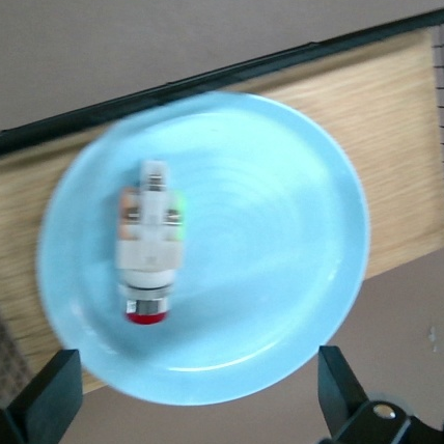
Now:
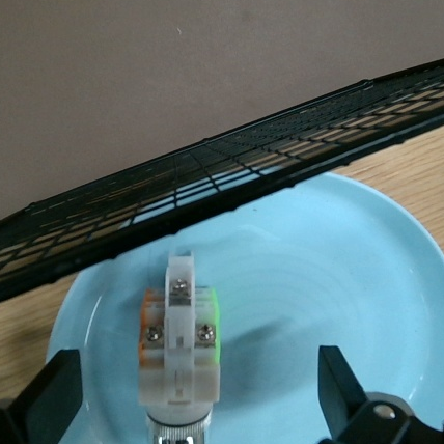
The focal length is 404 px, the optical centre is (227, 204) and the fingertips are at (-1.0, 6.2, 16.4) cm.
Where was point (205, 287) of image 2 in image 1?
[172, 189]
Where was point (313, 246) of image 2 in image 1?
[258, 163]
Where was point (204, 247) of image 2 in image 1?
[173, 157]
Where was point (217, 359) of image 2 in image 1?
[182, 237]
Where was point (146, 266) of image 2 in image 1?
[124, 170]
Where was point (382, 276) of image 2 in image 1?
[310, 192]
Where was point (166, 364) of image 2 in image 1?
[142, 236]
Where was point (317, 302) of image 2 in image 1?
[259, 208]
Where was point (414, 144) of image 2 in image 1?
[341, 88]
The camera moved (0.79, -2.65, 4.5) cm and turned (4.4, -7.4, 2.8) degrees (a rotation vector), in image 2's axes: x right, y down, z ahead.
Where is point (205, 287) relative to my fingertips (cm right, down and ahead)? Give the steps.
Same point in image 1: (172, 189)
Lens distortion: small
Without the rotation = (172, 189) rotated by (-4.4, 7.4, -2.8) degrees = (225, 221)
Disparity in y = 221 - 287 = -66 px
Pixels from centre = 221 - 204 = 17 px
Depth = (focal length · move down - pixels from centre · move ahead) / disparity = (404 · (-2.65) - 17 · 4.5) / (-66) = (-1070.6 - 76.5) / (-66) = -1147.1 / (-66) = 17.4 cm
Right of the camera = (x - centre x) · depth / focal length = (205 - 227) · 17.4 / 404 = -0.9 cm
Down from the camera = (y - centre y) · depth / focal length = (287 - 204) · 17.4 / 404 = 3.6 cm
From the fingertips = (right, down, depth) - fingertips = (-0.9, 3.6, 17.4) - (-1.0, 6.2, 16.4) = (0.1, -2.6, 1.0) cm
If I closed now, would that point be between the fingertips? no
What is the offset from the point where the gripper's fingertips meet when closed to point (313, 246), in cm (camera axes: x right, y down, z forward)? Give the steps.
Same point in image 1: (258, 163)
Lens distortion: small
Without the rotation = (258, 163) rotated by (-4.4, 7.4, -2.8) degrees = (310, 191)
Disparity in y = 191 - 246 = -55 px
Pixels from centre = 191 - 204 = -13 px
Depth = (focal length · move down - pixels from centre · move ahead) / disparity = (404 · (-2.65) - (-13) · 4.5) / (-55) = (-1070.6 - (-58.5)) / (-55) = -1012.1 / (-55) = 18.4 cm
Right of the camera = (x - centre x) · depth / focal length = (313 - 227) · 18.4 / 404 = 3.9 cm
Down from the camera = (y - centre y) · depth / focal length = (246 - 204) · 18.4 / 404 = 1.9 cm
From the fingertips = (right, down, depth) - fingertips = (3.9, 1.9, 18.4) - (-1.0, 6.2, 16.4) = (4.9, -4.3, 2.0) cm
If I closed now, would that point be between the fingertips? no
